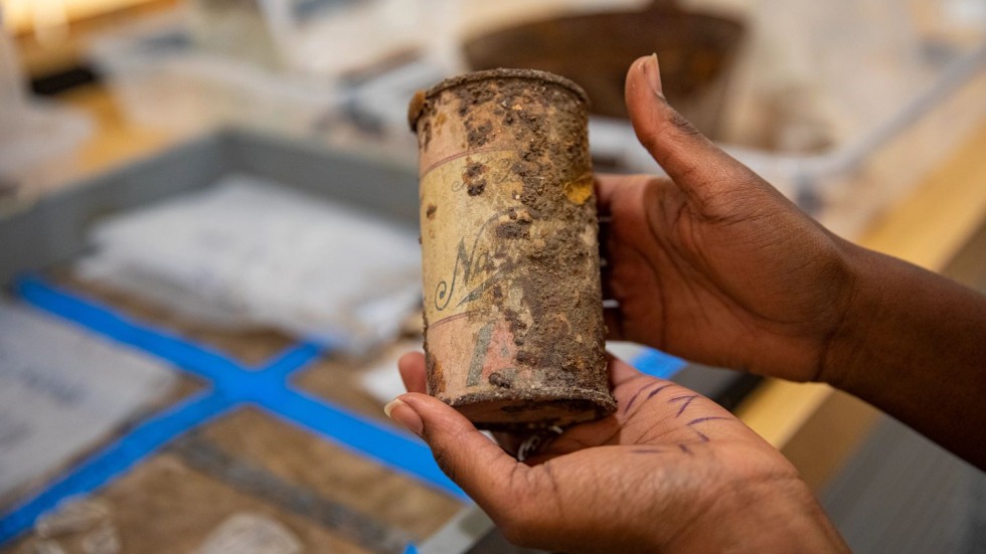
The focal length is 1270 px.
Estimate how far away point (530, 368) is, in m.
0.448
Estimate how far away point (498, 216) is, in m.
0.462
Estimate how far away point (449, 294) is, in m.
0.466
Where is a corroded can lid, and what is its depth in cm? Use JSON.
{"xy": [490, 75], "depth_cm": 47.1}
